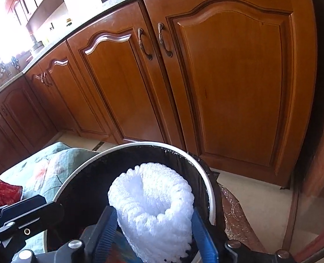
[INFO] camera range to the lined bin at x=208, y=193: 150 millimeters.
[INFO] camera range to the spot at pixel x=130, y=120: 832 millimeters.
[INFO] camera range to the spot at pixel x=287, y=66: 350 millimeters.
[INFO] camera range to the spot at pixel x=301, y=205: 486 millimeters.
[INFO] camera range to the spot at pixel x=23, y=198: 249 millimeters.
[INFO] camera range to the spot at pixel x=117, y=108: 828 millimeters.
